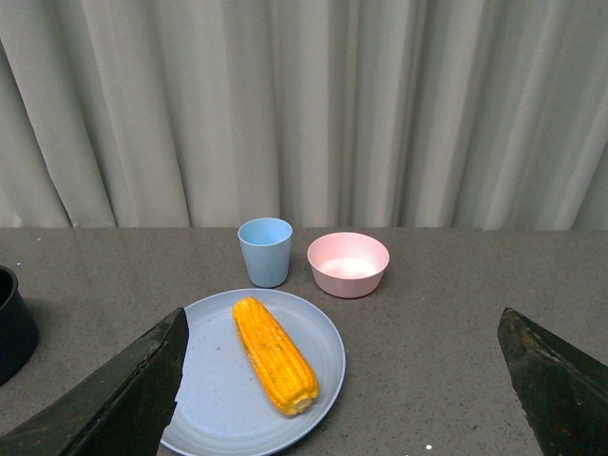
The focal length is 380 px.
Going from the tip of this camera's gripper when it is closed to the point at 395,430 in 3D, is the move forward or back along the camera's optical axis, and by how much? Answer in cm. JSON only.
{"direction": "forward", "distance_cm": 26.5}

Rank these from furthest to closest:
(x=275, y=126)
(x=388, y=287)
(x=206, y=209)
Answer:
(x=206, y=209)
(x=275, y=126)
(x=388, y=287)

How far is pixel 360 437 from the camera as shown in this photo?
361 millimetres

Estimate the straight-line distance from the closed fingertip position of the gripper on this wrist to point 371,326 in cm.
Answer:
41.1

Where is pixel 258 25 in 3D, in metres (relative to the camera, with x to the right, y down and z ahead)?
(-0.067, -0.306, 0.554)

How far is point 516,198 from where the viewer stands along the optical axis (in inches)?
27.22

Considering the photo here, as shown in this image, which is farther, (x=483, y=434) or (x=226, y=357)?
(x=226, y=357)

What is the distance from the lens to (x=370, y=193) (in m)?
0.703

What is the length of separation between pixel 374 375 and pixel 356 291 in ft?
0.424

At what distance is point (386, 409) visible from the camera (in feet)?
1.266

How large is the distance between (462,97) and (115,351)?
2.043 feet

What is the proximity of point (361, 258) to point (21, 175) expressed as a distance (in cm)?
61.4

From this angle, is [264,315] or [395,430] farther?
[264,315]

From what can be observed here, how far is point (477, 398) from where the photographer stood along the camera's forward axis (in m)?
0.396

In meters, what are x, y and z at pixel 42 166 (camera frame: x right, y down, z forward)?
(-0.466, -0.117, 0.666)

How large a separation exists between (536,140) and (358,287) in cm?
41.5

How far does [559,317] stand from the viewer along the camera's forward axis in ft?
1.644

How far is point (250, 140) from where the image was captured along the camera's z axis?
0.631 meters

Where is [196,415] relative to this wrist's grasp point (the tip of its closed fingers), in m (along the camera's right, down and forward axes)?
(-0.117, 0.162, 0.278)

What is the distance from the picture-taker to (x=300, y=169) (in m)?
0.681

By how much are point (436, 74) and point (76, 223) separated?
0.703 meters

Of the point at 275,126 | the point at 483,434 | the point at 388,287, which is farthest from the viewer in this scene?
the point at 275,126

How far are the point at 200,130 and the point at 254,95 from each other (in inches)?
4.36

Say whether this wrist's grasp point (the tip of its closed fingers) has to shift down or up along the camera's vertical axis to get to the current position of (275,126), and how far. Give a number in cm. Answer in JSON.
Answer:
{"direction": "up", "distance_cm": 20.3}

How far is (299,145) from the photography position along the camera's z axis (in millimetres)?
660

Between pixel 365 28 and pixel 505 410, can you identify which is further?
pixel 365 28

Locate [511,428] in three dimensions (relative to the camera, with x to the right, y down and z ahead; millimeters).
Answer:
(202, 192, 365)
